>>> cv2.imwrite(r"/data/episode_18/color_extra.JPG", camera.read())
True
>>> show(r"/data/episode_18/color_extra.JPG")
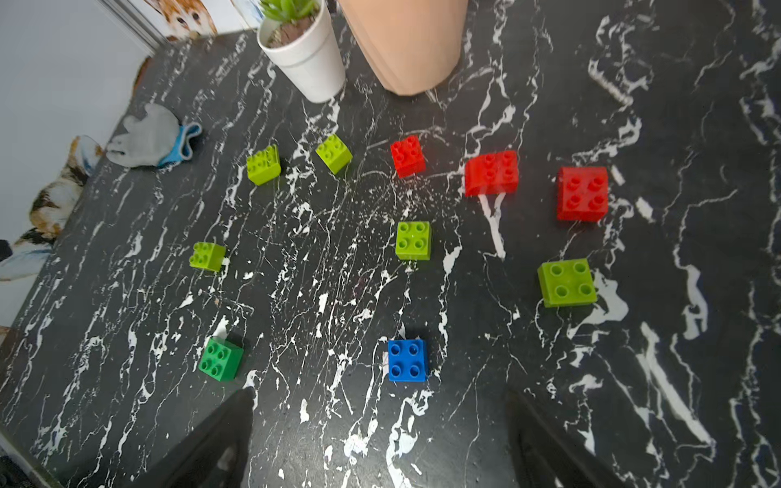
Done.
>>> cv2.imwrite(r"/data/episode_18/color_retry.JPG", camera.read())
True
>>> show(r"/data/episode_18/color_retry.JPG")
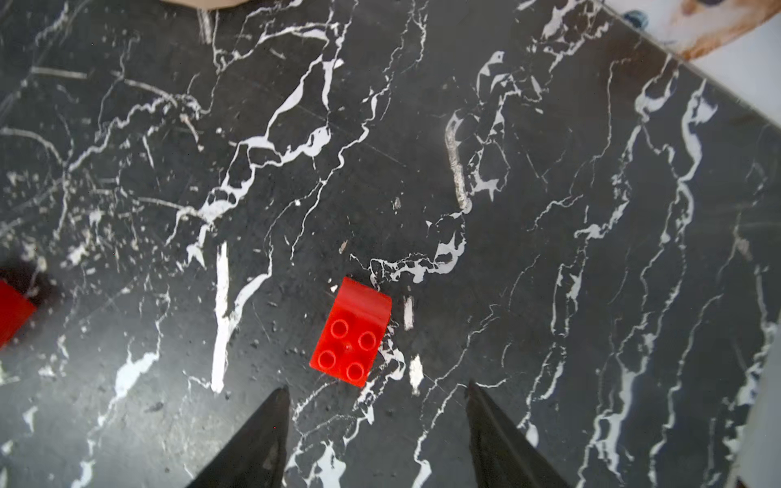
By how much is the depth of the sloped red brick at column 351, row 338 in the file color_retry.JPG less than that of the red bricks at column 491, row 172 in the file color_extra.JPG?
112 mm
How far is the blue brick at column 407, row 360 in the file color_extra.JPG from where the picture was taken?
236 mm
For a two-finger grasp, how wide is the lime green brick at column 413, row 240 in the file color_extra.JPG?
34 mm
